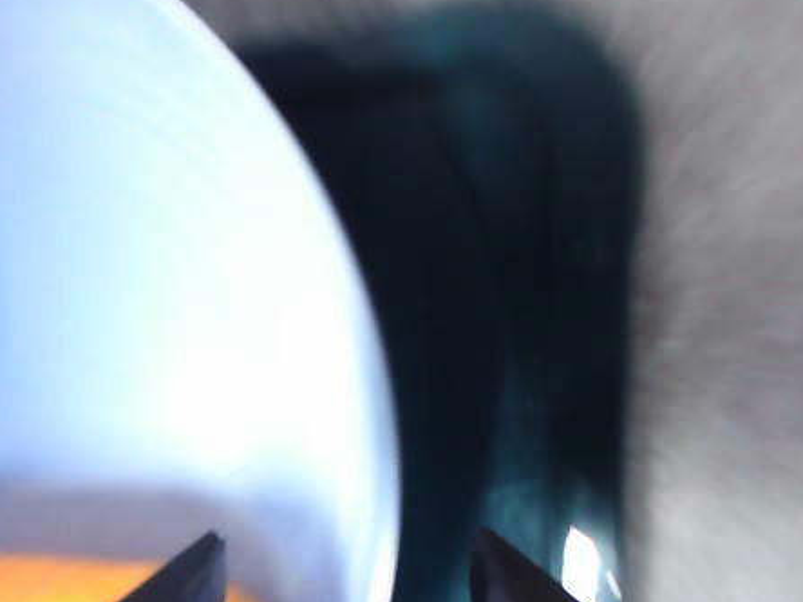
To be aimed dead at the plate seen at (80, 291), I should move in my camera view up.
The along-axis distance from the fingertips to the plate seen at (80, 291) works out to 7.7 cm.
